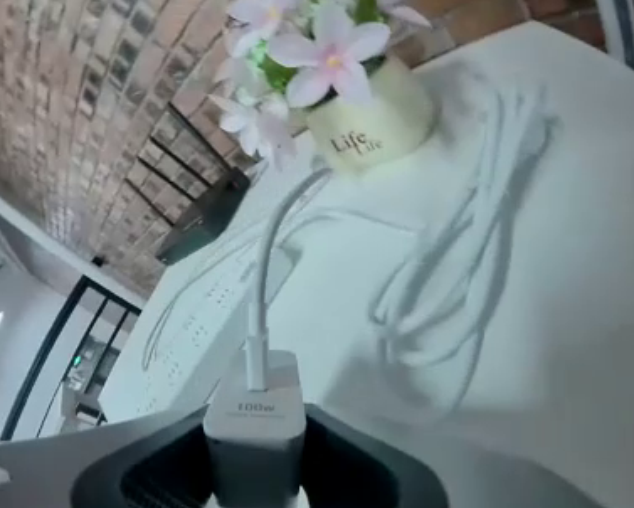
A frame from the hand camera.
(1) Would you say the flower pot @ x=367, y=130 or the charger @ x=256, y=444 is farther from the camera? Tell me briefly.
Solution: The flower pot, I'd say.
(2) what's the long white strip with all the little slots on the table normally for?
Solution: it looks like a power strip, which is used to plug in several devices at once.
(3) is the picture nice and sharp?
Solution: not really, it's a bit soft and blurry overall.
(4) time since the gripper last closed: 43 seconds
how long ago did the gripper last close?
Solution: 43 seconds ago
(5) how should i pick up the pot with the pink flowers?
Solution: hold it by the sides of the pot rather than by the petals, and keep it upright.
